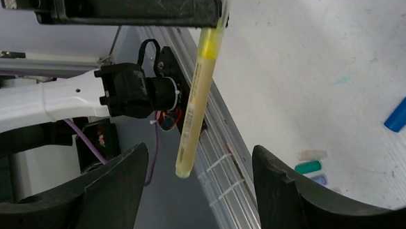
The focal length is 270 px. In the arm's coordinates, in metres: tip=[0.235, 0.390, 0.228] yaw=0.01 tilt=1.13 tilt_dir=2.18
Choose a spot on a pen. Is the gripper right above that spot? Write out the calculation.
Pen: pixel (196, 91)
Where the gripper would land: (359, 130)
Offset right in the image ≈ -0.005 m
Offset up in the image ≈ 0.032 m
Image right, in the arm's axes = (cos(yaw), sin(yaw)) = (cos(0.01), sin(0.01)) = (1.000, 0.010)
Image up, in the arm's axes = (-sin(yaw), cos(yaw)) = (-0.010, 1.000)
Move = offset right × image right + offset up × image up = -0.005 × (1.000, 0.010) + 0.032 × (-0.010, 1.000) = (-0.005, 0.032) m
Target = tip + move = (0.235, 0.390) + (-0.005, 0.032) = (0.230, 0.422) m
Distance to move = √((-0.005)² + 0.032²) = 0.032 m
Lined up (within 0.02 m)? 0.032 ≥ 0.02, so no
